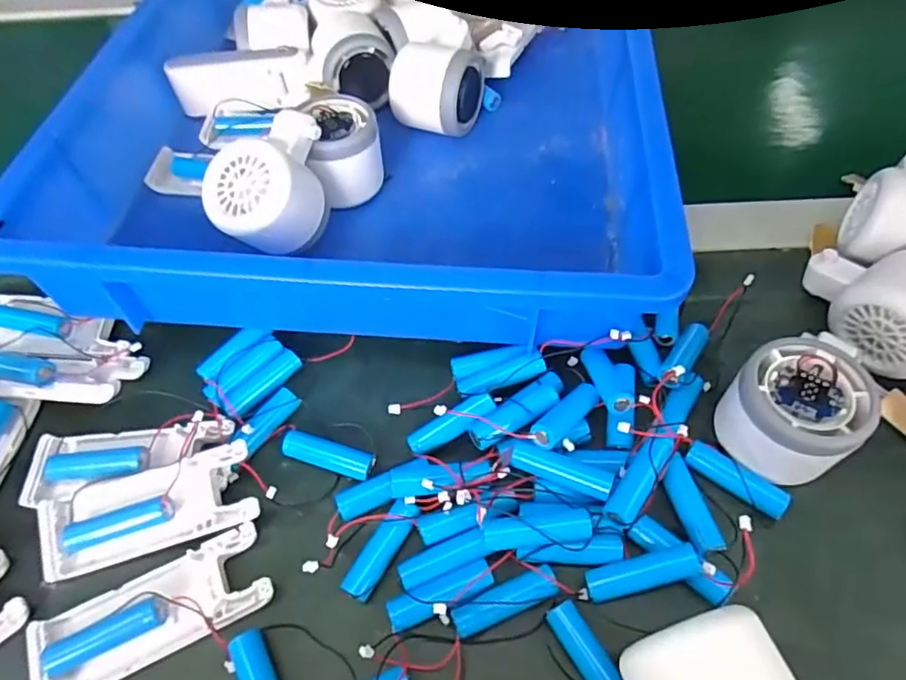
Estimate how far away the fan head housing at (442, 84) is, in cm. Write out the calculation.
Opposite edges: (388, 88), (485, 88)
Actual span ≈ 7.2 cm
Span in pixels = 485 - 388 = 97 px
Focal length ≈ 590 px
Distance = focal length · actual span / span in pixels = 590 · 7.2 / 97 = 43.8 cm
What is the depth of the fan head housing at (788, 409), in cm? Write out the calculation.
Opposite edges: (721, 446), (855, 351)
Actual span ≈ 8.2 cm
Span in pixels = √((855 - 721)² + (446 - 351)²) = 164 px
Distance = focal length · actual span / span in pixels = 590 · 8.2 / 164 = 29.5 cm
